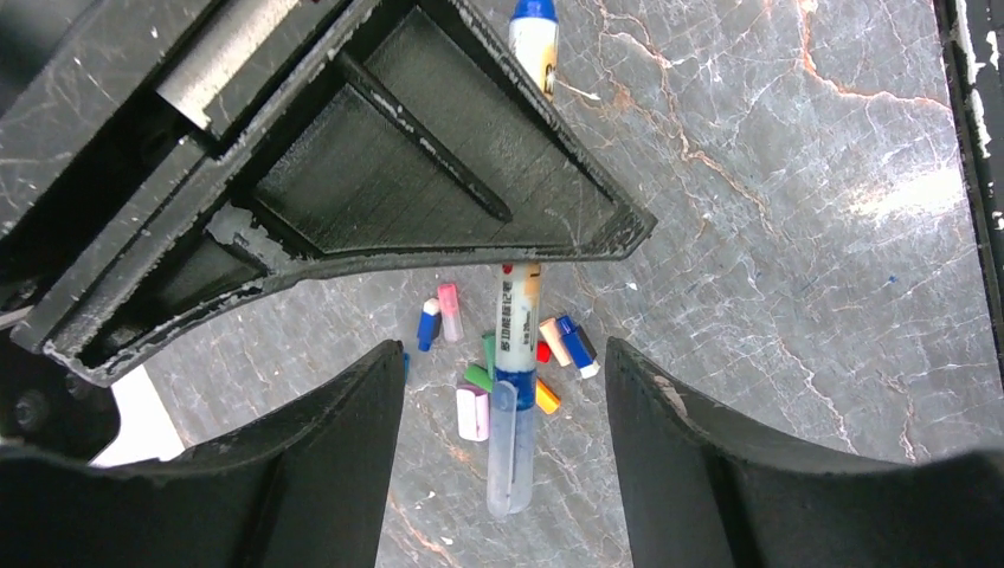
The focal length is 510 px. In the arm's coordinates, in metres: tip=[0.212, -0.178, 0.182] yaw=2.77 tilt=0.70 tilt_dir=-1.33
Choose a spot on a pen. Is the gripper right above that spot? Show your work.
Pen: pixel (516, 339)
Spot straight below the gripper: (503, 349)
Offset right in the picture ≈ 0.009 m
Offset up in the picture ≈ 0.009 m
Picture right, in the arm's axes = (cos(yaw), sin(yaw)) = (cos(2.77), sin(2.77)) = (-0.932, 0.363)
Picture up, in the arm's axes = (-sin(yaw), cos(yaw)) = (-0.363, -0.932)
Move = offset right × picture right + offset up × picture up = 0.009 × (-0.932, 0.363) + 0.009 × (-0.363, -0.932) = (-0.012, -0.005) m
Target = tip + move = (0.212, -0.178) + (-0.012, -0.005) = (0.200, -0.183) m
Distance to move = √((-0.012)² + (-0.005)²) = 0.013 m
Lined up (within 0.02 m)? 0.013 < 0.02, so yes
